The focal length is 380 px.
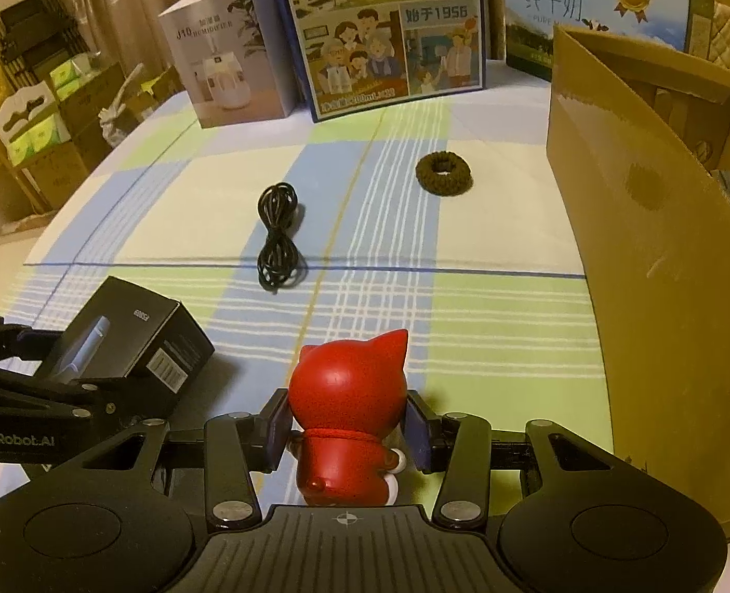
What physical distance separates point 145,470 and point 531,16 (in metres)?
0.586

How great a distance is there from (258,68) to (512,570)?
1.562 ft

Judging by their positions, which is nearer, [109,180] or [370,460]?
[370,460]

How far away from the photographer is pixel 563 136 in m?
0.255

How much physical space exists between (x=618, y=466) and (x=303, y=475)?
9.0 cm

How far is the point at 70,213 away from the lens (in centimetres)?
39.3

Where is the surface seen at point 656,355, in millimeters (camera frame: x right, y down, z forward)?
(118, 23, 123)

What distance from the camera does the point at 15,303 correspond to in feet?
0.991

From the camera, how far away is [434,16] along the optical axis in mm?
341

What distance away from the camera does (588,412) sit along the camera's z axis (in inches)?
6.76

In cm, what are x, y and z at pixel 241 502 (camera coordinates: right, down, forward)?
(-2.1, 3.6, 5.8)

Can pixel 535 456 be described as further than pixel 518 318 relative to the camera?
No

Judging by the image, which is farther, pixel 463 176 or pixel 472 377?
pixel 463 176

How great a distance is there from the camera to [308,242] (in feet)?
0.924

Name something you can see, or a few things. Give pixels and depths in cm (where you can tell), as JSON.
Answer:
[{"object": "blue milk carton", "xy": [383, 24], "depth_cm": 33.9}, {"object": "humidifier box", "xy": [227, 70], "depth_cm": 38.6}, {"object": "table", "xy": [503, 197], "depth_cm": 28.6}, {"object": "brown hair scrunchie", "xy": [443, 171], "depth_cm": 31.3}, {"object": "open cardboard box", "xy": [659, 236], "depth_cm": 12.1}, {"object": "coiled black cable", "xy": [276, 236]}]

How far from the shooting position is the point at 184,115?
1.696 ft

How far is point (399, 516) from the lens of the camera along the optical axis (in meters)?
0.057

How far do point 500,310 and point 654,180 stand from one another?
121 millimetres
